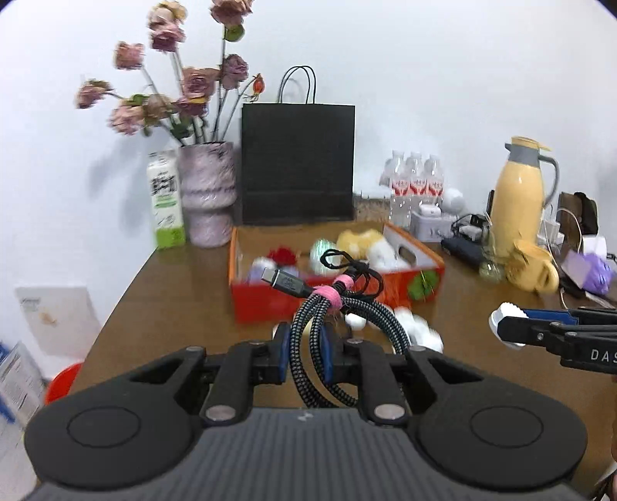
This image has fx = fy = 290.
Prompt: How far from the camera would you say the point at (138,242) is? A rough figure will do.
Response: 73 cm

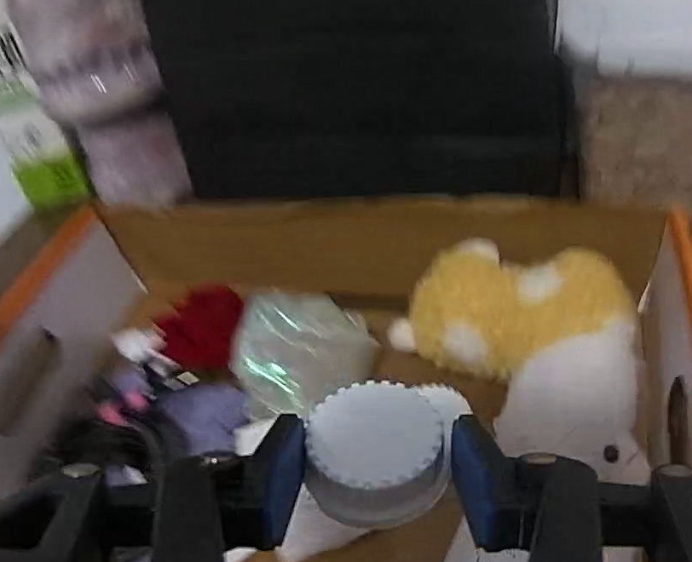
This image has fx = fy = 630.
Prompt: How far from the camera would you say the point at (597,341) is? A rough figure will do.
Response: 24 cm

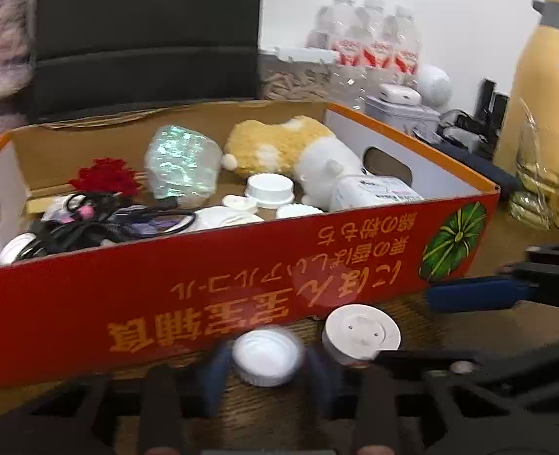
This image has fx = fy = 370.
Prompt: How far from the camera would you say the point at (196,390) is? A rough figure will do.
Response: 9 cm

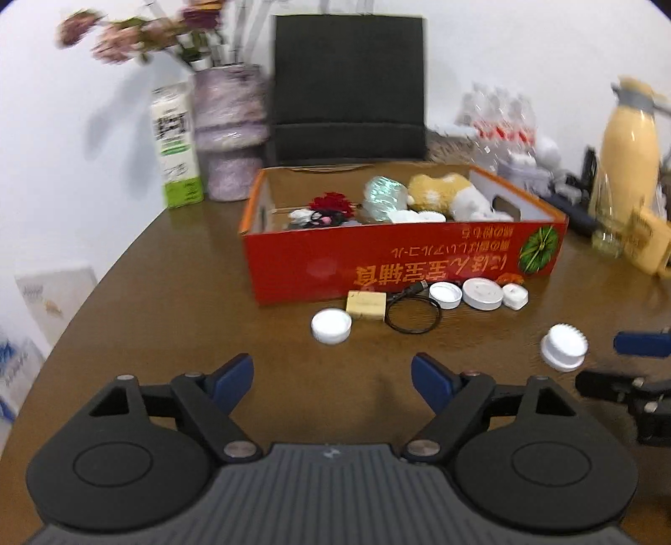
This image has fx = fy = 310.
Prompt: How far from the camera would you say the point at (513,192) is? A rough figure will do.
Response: 36 cm

